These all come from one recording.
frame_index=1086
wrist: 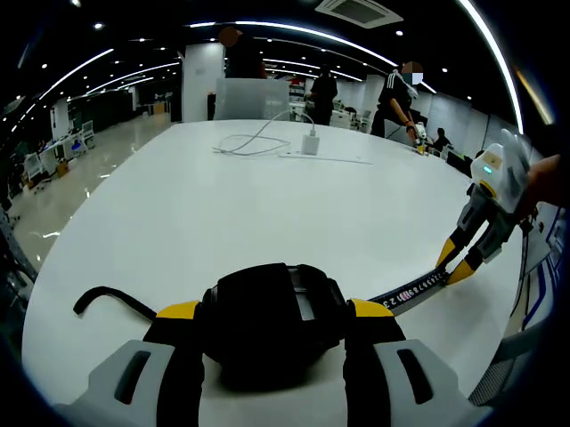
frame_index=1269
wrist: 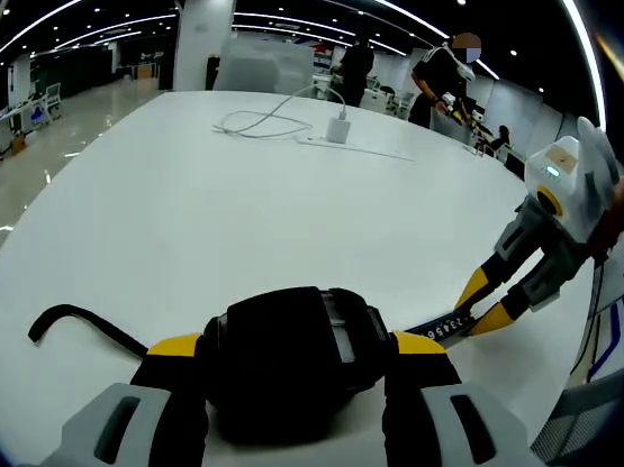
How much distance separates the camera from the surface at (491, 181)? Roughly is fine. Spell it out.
Seven hundred twenty-two millimetres.
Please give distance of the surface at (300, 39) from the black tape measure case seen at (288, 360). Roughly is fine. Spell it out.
Six thousand six hundred four millimetres.
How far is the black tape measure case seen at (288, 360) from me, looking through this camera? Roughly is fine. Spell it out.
Seventy-three millimetres.
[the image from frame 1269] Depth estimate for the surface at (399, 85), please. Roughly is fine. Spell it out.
Five thousand two hundred sixty-six millimetres.
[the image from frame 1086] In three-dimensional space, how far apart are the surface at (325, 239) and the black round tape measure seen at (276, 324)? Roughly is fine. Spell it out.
One hundred eighty-two millimetres.
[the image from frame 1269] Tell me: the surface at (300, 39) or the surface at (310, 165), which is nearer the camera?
The surface at (310, 165).
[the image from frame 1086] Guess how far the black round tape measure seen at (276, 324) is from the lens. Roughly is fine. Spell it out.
Sixty-nine millimetres.
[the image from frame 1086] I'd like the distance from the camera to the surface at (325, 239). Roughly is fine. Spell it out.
Two hundred forty millimetres.
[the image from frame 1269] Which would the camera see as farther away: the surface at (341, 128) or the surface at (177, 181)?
The surface at (341, 128).
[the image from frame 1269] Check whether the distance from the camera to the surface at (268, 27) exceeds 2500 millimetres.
Yes.
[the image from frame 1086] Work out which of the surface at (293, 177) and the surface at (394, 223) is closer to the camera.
The surface at (394, 223).
